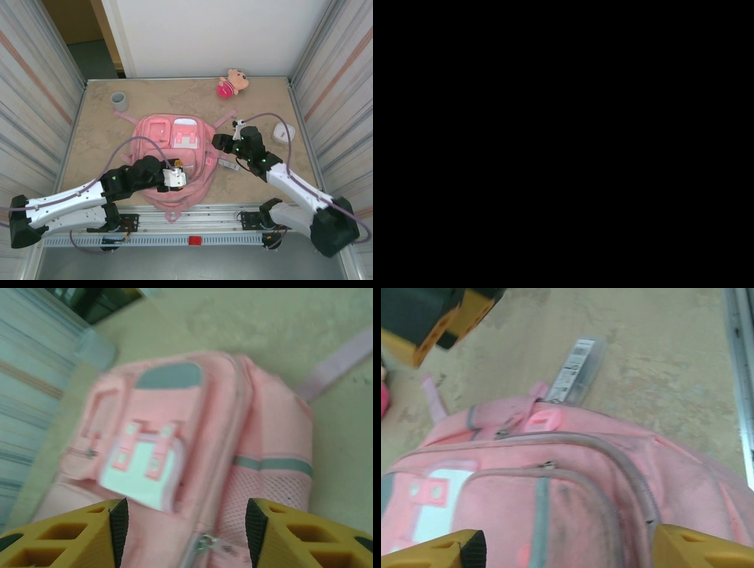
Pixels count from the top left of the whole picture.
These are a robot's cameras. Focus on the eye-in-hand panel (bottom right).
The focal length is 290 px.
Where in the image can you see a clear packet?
[578,372]

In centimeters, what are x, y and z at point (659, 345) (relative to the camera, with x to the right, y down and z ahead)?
(10.2, -9.1, 32.4)

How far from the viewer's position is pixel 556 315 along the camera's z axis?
16.84 inches

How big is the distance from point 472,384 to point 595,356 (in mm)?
207

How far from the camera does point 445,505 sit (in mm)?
250

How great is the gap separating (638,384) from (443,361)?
37.1cm

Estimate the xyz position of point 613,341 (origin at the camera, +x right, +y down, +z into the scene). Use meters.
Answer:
(0.056, -0.106, 0.357)

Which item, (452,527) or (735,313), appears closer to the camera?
(452,527)

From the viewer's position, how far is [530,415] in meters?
0.282

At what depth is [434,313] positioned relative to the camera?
168mm

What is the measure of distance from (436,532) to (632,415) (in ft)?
0.704

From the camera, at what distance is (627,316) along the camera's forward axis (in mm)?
362

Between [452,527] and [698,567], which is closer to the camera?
[698,567]

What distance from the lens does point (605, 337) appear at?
1.200 ft

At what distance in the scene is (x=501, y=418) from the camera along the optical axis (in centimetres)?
30.8

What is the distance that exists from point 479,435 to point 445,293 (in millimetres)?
174

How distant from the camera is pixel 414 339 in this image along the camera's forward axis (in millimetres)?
178
